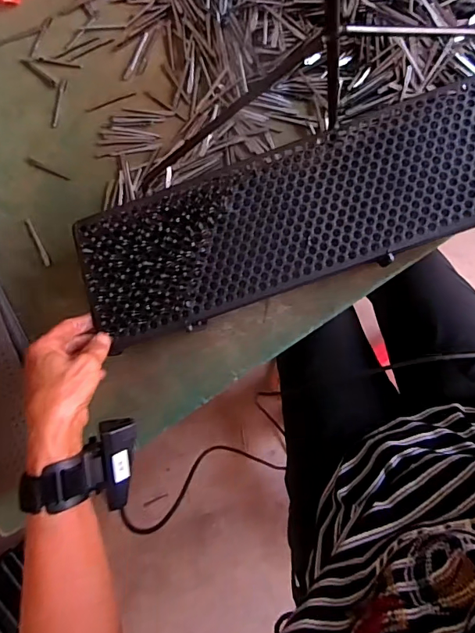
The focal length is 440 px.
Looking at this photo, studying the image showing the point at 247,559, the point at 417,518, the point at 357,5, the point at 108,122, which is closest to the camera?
the point at 417,518

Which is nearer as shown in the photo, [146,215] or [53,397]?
[53,397]

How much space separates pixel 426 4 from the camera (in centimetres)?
40.2

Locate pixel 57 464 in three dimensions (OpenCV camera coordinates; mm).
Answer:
(-139, 111, 389)

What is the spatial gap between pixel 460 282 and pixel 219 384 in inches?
12.55

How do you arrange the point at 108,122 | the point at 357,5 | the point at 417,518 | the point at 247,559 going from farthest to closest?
the point at 247,559
the point at 108,122
the point at 357,5
the point at 417,518

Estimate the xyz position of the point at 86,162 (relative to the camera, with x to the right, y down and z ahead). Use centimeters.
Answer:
(-18.9, -20.1, 55.1)

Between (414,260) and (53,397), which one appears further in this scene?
(414,260)

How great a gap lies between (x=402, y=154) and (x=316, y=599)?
379 mm

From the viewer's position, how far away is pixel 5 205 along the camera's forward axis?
571mm

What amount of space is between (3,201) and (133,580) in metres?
0.928

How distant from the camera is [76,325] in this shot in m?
0.465

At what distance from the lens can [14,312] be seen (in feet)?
1.843

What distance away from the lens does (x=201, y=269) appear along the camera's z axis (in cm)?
44.9

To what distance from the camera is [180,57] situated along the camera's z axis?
52.0 cm

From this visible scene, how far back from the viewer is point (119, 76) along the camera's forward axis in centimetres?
54.0

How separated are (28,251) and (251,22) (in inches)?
15.41

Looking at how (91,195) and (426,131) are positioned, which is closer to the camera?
(426,131)

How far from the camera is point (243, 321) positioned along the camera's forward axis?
51.2cm

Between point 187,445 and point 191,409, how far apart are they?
0.626 meters

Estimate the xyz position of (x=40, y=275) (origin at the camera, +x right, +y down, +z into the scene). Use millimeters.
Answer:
(-239, -59, 567)

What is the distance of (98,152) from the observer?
1.790 feet

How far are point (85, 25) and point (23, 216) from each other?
0.877ft
